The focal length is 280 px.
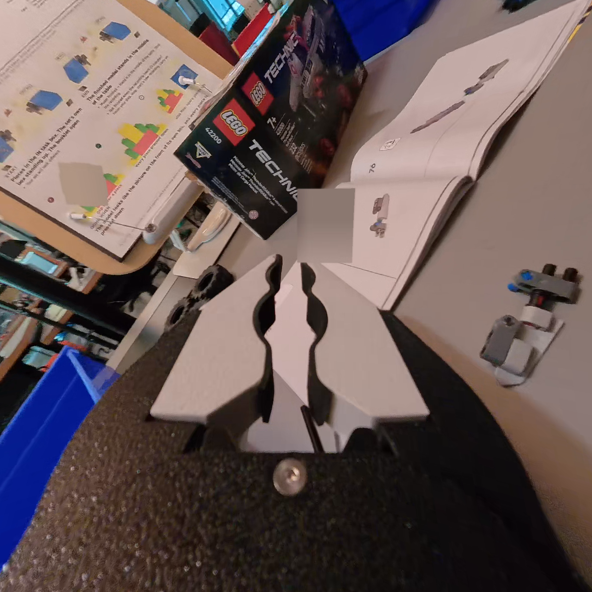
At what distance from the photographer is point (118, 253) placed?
1.073 ft

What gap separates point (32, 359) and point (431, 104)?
2007mm

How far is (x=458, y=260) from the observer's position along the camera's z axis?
17.5 cm

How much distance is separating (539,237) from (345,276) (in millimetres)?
120

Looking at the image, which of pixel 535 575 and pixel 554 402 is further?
pixel 554 402

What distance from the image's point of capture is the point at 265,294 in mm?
103

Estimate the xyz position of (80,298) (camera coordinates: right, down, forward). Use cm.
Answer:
(-51.3, 0.4, 65.0)

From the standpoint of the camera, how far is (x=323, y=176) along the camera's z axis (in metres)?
0.340

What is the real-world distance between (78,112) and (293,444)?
44.3 centimetres

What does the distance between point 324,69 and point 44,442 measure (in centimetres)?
53.6

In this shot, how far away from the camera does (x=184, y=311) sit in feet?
1.129

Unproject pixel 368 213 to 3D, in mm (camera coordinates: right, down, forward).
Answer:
(62, -71, 233)

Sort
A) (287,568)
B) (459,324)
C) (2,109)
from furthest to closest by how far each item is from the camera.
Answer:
(2,109), (459,324), (287,568)

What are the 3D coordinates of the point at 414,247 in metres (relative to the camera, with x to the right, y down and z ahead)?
(0.081, -0.034, 0.190)

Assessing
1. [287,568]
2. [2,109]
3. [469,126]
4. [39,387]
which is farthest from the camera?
[2,109]

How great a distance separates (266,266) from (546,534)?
10.6 cm

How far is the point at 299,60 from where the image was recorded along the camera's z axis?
30.9cm

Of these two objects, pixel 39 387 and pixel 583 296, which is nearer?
pixel 583 296

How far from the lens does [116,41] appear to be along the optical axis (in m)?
0.345

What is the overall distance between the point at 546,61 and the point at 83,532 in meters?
0.358

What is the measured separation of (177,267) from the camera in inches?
20.53

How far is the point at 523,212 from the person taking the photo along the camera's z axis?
164 millimetres

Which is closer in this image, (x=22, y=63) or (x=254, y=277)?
(x=254, y=277)
